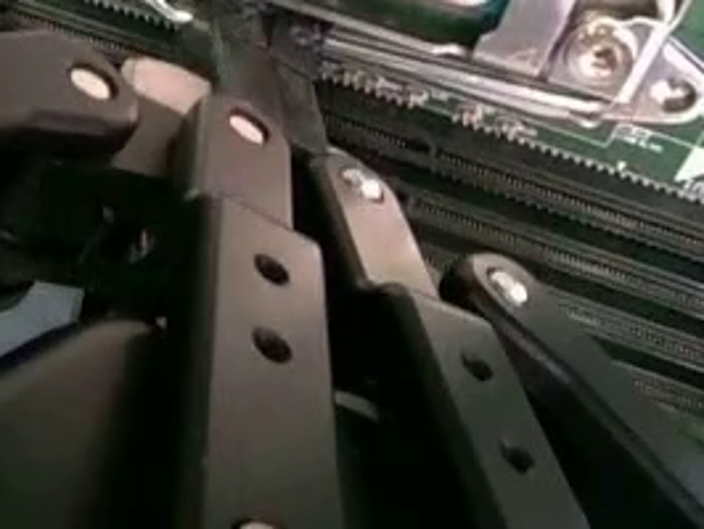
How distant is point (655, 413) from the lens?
0.380ft

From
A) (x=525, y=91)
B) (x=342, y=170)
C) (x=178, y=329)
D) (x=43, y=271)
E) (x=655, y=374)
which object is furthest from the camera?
(x=655, y=374)

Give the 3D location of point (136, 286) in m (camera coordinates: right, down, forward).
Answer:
(-0.023, 0.002, 0.110)

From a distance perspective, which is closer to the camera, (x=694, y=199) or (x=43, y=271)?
(x=43, y=271)

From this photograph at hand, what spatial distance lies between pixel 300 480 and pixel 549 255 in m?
0.104

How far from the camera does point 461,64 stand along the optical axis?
0.497 ft

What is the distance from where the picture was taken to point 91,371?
0.265ft

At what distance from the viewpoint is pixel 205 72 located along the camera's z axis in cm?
14.0

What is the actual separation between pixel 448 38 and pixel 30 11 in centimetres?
6.4

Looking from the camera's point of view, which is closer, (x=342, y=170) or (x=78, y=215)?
(x=78, y=215)

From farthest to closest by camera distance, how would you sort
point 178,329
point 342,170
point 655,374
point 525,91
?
point 655,374, point 525,91, point 342,170, point 178,329

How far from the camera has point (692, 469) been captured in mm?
109

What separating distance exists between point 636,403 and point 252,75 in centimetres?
6.2

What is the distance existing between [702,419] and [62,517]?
0.140 metres

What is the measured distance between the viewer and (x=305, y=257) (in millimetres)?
98

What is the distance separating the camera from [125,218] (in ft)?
0.361

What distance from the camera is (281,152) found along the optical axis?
118 millimetres

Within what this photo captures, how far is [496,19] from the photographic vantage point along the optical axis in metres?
0.142

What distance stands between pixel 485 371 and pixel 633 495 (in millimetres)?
20

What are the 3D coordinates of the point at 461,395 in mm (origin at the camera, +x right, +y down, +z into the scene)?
(9, 11, 92)

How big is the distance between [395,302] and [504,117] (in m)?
0.063

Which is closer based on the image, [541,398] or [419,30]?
[541,398]

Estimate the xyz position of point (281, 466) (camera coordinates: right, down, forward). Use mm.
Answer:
(-5, 13, 72)
